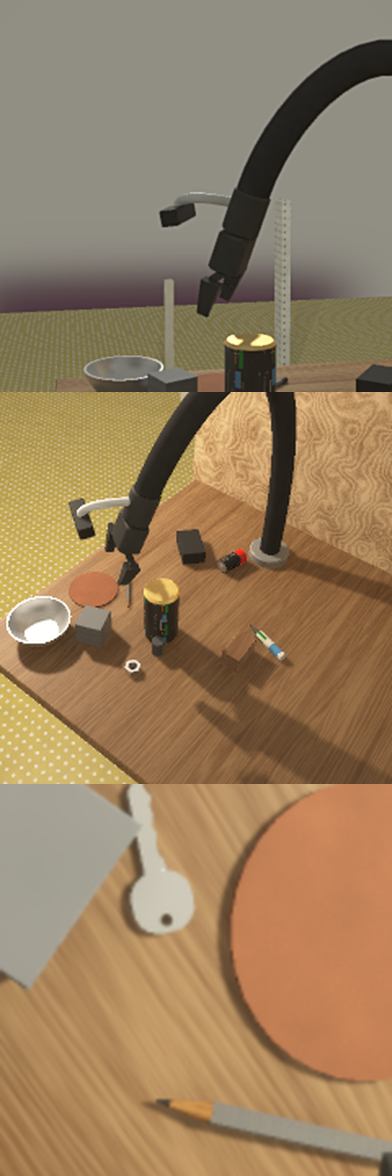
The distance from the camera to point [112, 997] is 26.2 cm.
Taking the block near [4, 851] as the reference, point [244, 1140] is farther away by 7.4 cm.
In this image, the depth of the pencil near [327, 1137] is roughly 27.2 cm.
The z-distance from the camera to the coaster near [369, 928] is 26.8 cm.
